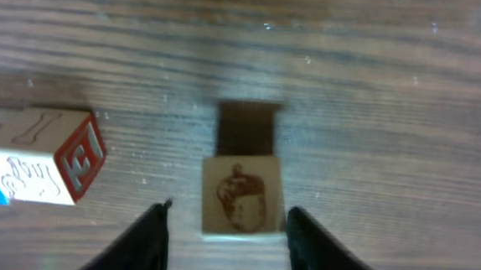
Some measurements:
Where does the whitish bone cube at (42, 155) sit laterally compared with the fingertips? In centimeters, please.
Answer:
Left: 7.1 centimeters.
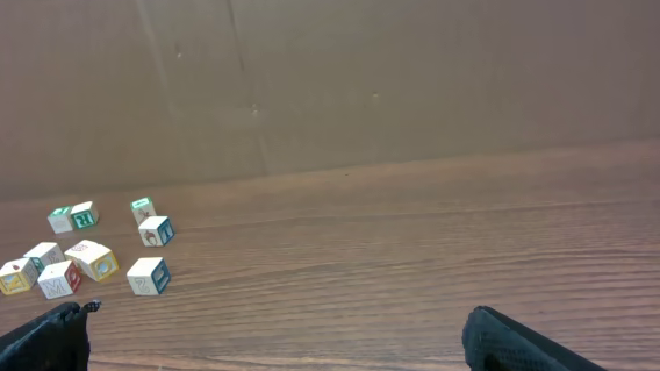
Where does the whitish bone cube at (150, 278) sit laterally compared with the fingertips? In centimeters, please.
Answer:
Left: 14.5 centimeters.
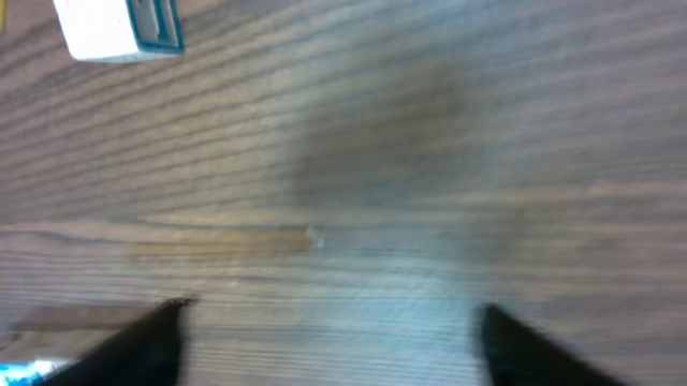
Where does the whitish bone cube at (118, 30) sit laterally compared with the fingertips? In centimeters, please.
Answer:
Left: 8.3 centimeters.
